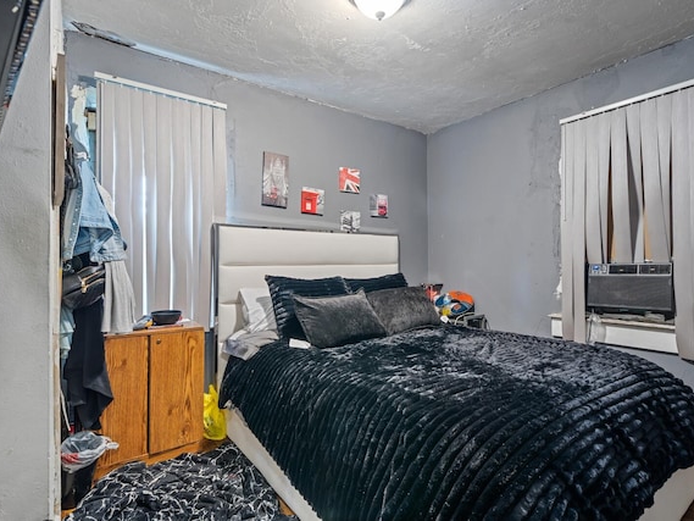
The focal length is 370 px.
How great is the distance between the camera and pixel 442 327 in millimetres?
2568

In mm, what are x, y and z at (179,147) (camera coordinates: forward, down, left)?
(2541, -772, 1136)

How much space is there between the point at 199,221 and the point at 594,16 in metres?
2.71

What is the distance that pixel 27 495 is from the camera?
0.81 metres

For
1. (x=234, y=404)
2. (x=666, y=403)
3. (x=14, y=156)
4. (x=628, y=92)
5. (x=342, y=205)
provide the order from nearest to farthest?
(x=14, y=156) < (x=666, y=403) < (x=234, y=404) < (x=628, y=92) < (x=342, y=205)

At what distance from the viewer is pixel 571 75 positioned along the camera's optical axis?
108 inches

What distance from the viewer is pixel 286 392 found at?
66.0 inches

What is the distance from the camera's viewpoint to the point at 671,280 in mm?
2278

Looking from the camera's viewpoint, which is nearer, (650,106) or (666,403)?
(666,403)

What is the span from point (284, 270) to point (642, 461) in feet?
7.46

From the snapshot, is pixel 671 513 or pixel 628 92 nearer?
pixel 671 513

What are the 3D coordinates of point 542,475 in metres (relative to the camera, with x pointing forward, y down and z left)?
(0.91, 0.54, -0.49)

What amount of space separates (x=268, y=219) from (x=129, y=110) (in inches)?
45.3

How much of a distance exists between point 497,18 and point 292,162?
175 cm

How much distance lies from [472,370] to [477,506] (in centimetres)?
70

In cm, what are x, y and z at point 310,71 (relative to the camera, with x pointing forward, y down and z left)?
(269, -137, 26)

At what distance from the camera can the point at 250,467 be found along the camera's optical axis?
77.9 inches

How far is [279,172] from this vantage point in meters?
3.03

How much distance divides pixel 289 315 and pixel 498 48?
7.11 feet

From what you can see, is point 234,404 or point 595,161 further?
point 595,161

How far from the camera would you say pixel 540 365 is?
1599 mm

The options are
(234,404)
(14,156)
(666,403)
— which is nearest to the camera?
(14,156)

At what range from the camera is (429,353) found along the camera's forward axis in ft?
6.11
